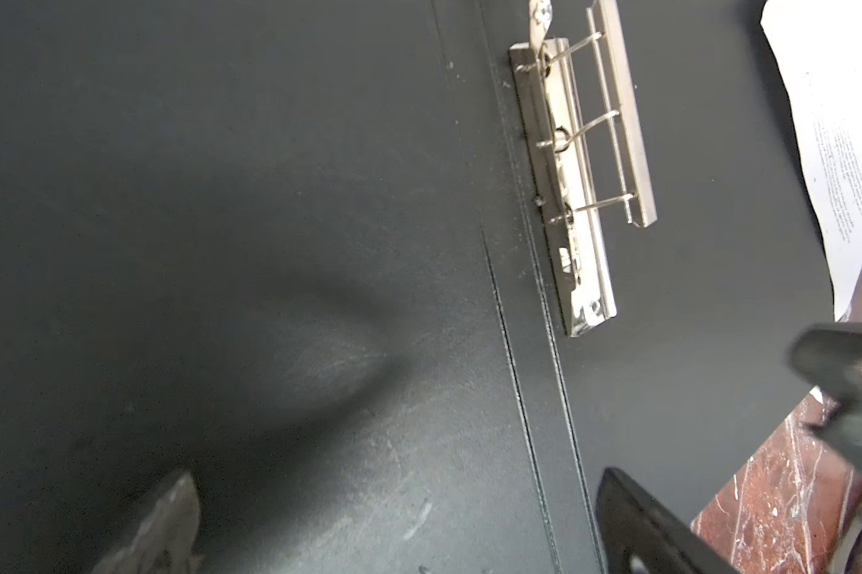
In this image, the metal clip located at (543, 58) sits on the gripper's right.
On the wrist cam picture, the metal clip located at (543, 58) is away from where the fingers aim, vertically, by 3 inches up.
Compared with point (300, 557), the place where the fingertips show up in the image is higher.
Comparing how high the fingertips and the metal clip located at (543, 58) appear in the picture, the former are lower.
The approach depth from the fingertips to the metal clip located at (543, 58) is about 4 inches.
